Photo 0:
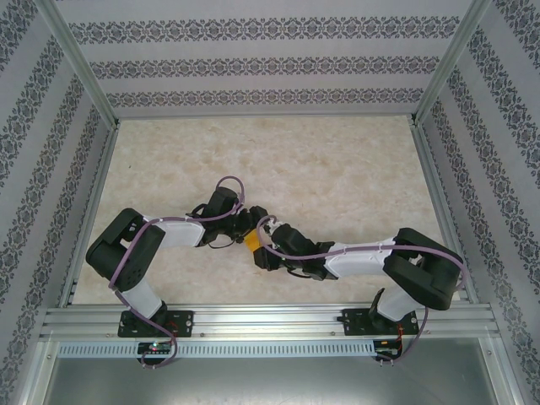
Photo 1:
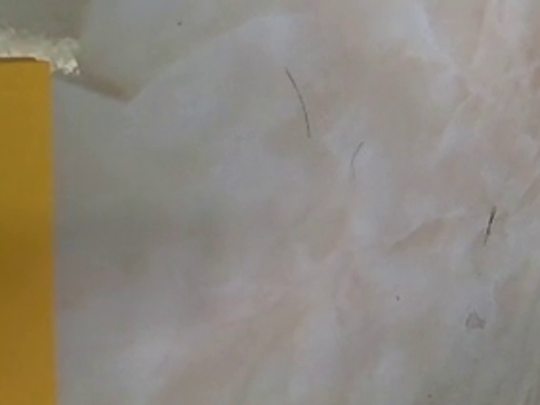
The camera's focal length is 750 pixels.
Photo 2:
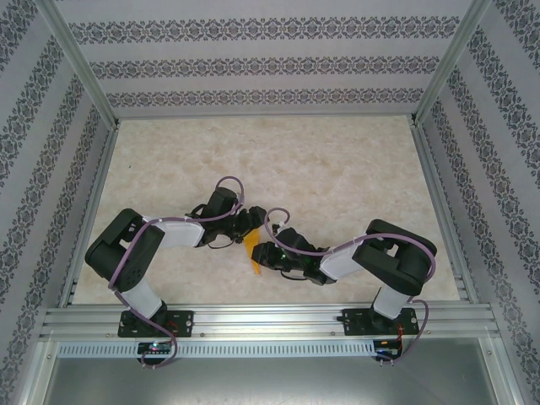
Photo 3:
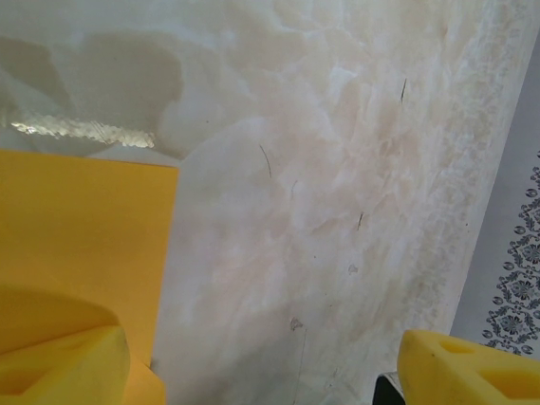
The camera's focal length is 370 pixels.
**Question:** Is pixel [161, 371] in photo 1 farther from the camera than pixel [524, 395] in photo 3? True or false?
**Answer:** true

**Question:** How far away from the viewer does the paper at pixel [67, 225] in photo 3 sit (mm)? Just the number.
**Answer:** 76

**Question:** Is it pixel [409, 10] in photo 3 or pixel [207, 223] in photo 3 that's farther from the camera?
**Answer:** pixel [409, 10] in photo 3

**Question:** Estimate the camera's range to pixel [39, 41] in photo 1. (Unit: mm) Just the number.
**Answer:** 86

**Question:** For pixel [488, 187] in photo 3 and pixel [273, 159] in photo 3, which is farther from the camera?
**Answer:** pixel [488, 187] in photo 3

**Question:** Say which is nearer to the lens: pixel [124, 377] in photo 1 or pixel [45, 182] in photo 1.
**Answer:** pixel [45, 182] in photo 1

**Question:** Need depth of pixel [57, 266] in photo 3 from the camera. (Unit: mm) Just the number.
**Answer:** 75

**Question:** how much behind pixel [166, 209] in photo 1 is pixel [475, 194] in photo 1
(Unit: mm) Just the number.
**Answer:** 76

